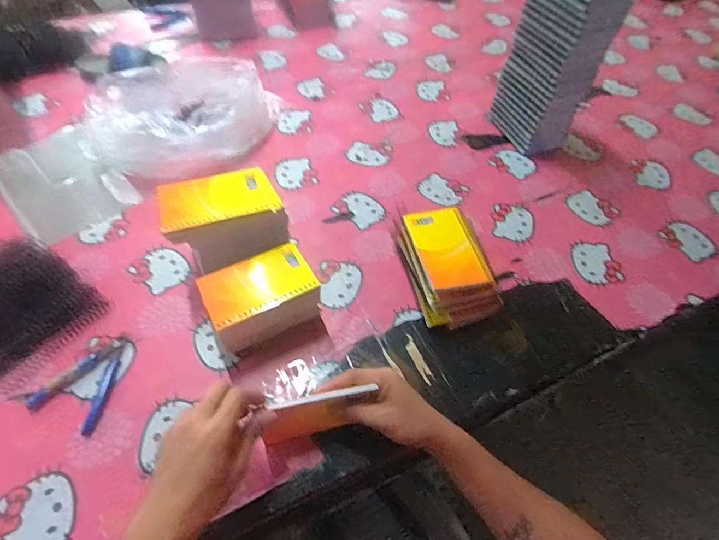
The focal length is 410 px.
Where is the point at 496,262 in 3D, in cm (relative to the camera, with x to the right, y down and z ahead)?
(22.1, -1.2, 66.6)

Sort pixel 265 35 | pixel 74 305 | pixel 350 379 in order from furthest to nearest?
pixel 265 35
pixel 74 305
pixel 350 379

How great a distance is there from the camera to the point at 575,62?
0.78m

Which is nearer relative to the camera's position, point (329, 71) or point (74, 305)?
point (74, 305)

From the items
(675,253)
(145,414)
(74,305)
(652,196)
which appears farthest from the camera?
(652,196)

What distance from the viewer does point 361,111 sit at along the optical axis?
0.88 meters

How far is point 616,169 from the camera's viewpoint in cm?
80.1

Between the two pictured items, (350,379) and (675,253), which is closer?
(350,379)

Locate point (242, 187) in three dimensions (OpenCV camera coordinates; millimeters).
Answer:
(-155, -110, 548)

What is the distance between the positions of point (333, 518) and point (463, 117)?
2.813 ft

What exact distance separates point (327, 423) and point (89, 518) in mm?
262

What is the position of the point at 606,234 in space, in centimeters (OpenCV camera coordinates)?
(42.1, -6.0, 70.6)

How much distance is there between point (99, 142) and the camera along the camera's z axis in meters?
0.68

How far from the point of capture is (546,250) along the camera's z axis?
2.214 feet

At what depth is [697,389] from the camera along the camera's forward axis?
20.93 inches

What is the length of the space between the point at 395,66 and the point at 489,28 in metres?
0.35

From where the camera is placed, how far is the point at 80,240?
0.65 meters

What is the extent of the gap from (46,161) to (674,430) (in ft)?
3.54

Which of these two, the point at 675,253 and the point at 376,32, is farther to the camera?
the point at 376,32

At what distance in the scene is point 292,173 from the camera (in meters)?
0.75

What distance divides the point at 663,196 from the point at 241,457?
867 millimetres

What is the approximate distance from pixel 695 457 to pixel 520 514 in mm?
263

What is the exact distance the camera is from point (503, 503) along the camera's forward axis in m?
0.43
